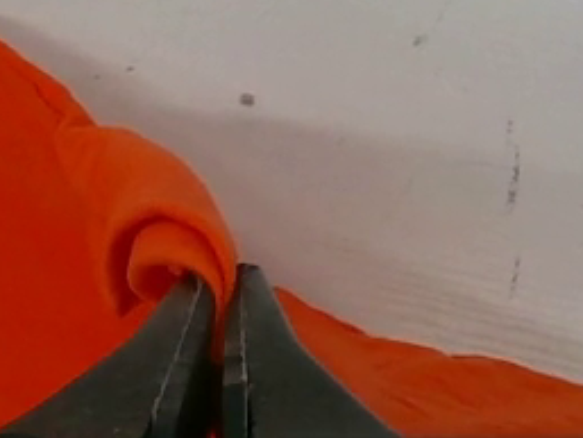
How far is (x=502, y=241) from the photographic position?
33.1 cm

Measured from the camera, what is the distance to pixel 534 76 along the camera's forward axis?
345 mm

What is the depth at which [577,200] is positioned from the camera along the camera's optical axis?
1.081 ft

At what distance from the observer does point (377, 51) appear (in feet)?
1.185

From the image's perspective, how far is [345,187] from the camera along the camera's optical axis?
349 mm

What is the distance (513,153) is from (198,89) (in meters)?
0.131

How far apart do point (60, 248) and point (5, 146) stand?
0.159ft

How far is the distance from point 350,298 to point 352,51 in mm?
102

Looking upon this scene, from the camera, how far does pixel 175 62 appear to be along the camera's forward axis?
37.9 centimetres

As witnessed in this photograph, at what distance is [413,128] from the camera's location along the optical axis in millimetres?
350

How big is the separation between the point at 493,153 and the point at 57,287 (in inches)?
6.96

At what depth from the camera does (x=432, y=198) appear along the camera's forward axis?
341 millimetres

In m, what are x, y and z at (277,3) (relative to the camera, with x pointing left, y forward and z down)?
(0.006, 0.376, -0.092)

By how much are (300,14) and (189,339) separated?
0.930 feet

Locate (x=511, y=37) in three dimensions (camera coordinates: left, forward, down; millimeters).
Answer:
(-86, 351, -72)

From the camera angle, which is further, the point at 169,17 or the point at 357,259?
the point at 169,17

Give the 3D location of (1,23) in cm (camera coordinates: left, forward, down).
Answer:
(13.4, 40.3, -9.0)

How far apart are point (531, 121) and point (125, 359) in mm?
270

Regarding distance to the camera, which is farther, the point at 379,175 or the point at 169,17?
the point at 169,17

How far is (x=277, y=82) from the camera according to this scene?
367mm
